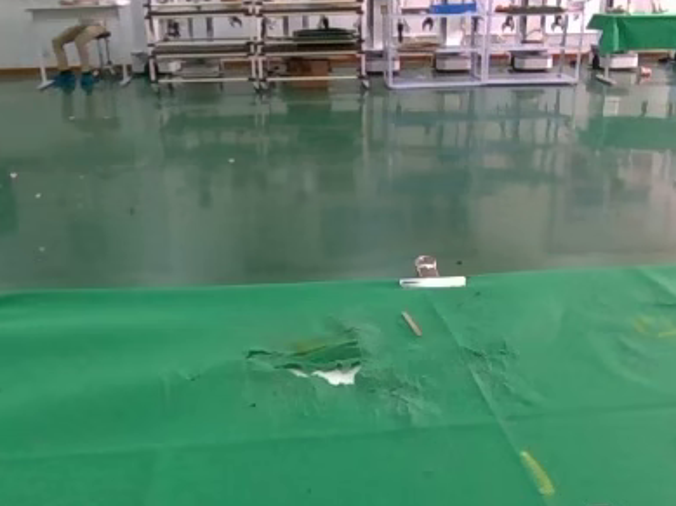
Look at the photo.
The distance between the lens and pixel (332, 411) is 0.53 m.
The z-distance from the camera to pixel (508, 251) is 2.60 m.
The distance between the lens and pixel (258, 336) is 0.64 m.
